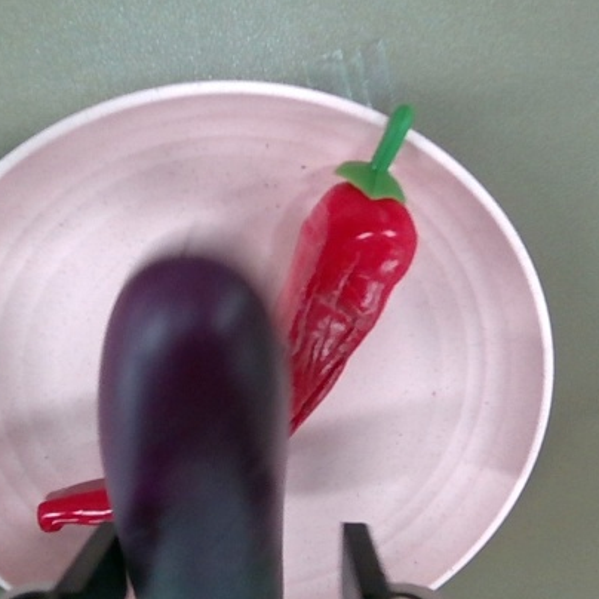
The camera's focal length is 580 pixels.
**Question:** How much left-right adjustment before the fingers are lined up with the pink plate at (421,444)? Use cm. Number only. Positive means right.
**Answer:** 6.4

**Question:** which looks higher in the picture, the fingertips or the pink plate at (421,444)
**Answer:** the pink plate at (421,444)

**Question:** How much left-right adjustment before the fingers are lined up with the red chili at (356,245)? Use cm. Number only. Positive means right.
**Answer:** 3.3

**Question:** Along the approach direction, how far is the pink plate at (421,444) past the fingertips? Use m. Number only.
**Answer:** 0.042

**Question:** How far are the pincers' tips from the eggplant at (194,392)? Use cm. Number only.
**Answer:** 7.0

